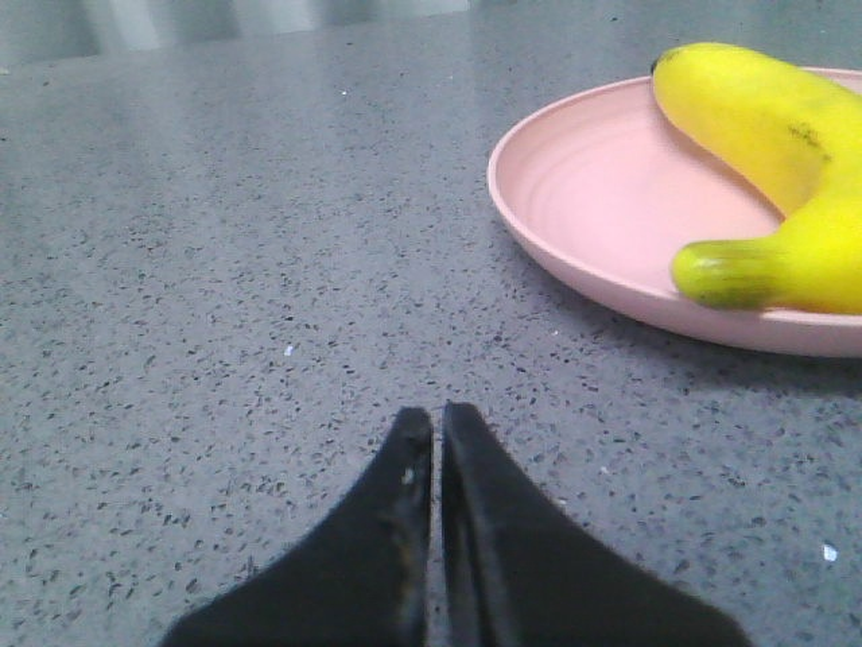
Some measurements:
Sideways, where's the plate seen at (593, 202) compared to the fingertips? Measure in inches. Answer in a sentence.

The horizontal offset in the image from the tool tip to the plate seen at (593, 202) is 2.8 in right.

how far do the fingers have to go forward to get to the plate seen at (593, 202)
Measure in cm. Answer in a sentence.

The along-axis distance from the fingertips to the plate seen at (593, 202) works out to 17.5 cm.

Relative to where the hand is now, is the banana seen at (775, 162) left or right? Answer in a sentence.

The side of the gripper that the banana seen at (775, 162) is on is the right.

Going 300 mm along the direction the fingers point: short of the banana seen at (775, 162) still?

No.

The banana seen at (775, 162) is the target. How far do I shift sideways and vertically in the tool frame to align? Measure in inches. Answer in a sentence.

The sideways and vertical offset from the gripper's axis to the banana seen at (775, 162) is 4.8 in right and 1.3 in up.

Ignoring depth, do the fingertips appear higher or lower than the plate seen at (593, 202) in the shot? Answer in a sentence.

In the shot, the fingertips appear lower than the plate seen at (593, 202).

